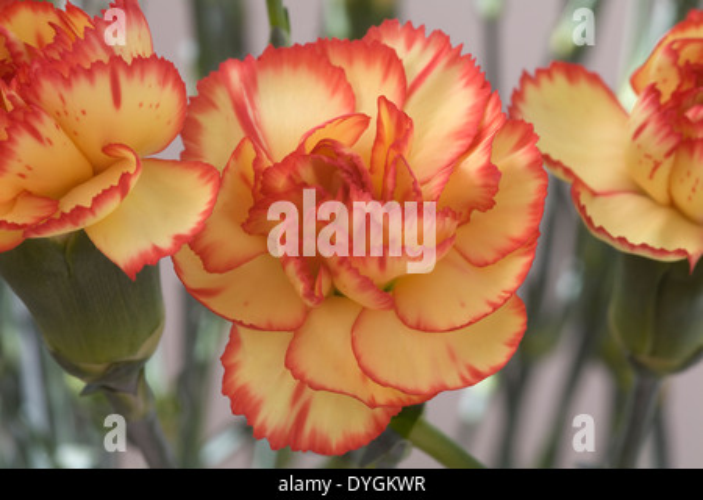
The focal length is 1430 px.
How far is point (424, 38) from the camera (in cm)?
20.7
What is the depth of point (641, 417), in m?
0.260
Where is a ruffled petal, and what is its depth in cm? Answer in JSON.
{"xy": [292, 399], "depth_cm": 19.8}
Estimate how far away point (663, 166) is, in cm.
21.9
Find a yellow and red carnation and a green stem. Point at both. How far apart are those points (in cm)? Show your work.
Yellow and red carnation: pixel (371, 296), depth ~ 19.3 cm
Green stem: pixel (638, 419), depth ~ 26.0 cm
Gap across the image ~ 5.5 cm
Depth gap = 26.0 - 19.3 = 6.7 cm
Total distance = sqrt(gap across the image**2 + depth gap**2) = sqrt(5.5**2 + 6.7**2) = 8.7 cm
